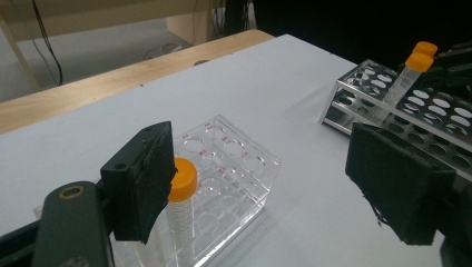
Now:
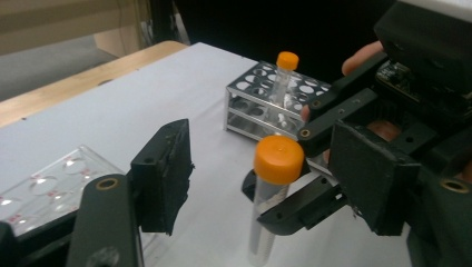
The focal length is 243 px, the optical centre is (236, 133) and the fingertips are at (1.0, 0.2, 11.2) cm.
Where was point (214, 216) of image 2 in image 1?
[316, 203]
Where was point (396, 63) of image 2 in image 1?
out of view
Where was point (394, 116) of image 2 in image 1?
out of view
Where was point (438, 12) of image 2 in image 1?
out of view
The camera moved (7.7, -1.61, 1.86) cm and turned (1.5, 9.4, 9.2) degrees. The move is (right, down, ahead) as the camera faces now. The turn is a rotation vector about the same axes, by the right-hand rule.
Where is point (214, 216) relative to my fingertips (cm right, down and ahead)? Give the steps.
In image 1: (316, 203)
Lens distortion: small
Corrected for the turn = (316, 203) rotated by (-1.5, -9.4, -9.2) degrees = (284, 197)
Parallax in x = 284 − 214 = 70 px
Pixels from centre = 284 − 236 = 48 px
Depth = (focal length × move right − pixels from centre × move ahead) / parallax = (243 × 7.7 − 48 × 1.86) / 70 = (1871.1 − 89.28) / 70 = 1781.82 / 70 = 25.5 cm
Right of the camera = (x − centre x) × depth / focal length = (214 − 236) × 25.5 / 243 = -2.3 cm
Down from the camera = (y − centre y) × depth / focal length = (216 − 133) × 25.5 / 243 = 8.7 cm
Offset = (right, down, depth) − fingertips = (-2.3, 8.7, 25.5) − (1.0, 0.2, 11.2) = (-3.3, 8.5, 14.3) cm
Is that point where the fingertips would close? no
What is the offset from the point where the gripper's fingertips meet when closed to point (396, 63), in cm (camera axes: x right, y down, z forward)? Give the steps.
In image 1: out of view, so can't triangulate
Depth by eye ≈ 13.7 cm
Right of the camera ≈ 9.2 cm
Down from the camera ≈ -4.0 cm
Offset = (right, down, depth) − fingertips = (9.2, -4.0, 13.7) − (1.0, 0.2, 11.2) = (8.2, -4.2, 2.5) cm
Is that point where the fingertips would close? no
